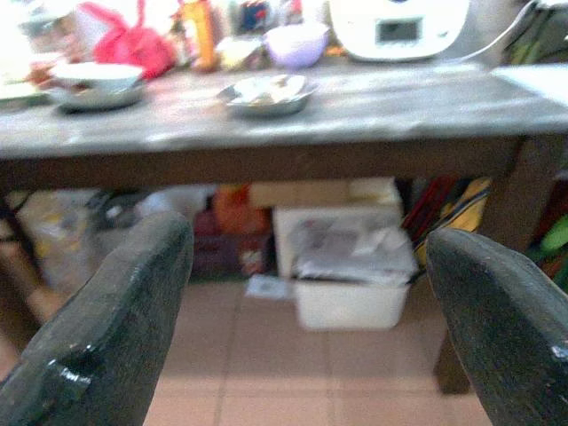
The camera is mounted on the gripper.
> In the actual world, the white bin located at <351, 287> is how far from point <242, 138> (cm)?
roughly 59.7 cm
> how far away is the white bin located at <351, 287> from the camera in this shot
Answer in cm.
roughly 95.4 cm
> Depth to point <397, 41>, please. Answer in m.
roughly 0.807 m
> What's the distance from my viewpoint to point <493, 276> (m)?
roughly 0.072 m
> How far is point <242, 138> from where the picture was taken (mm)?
roughly 497 mm
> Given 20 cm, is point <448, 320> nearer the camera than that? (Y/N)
Y
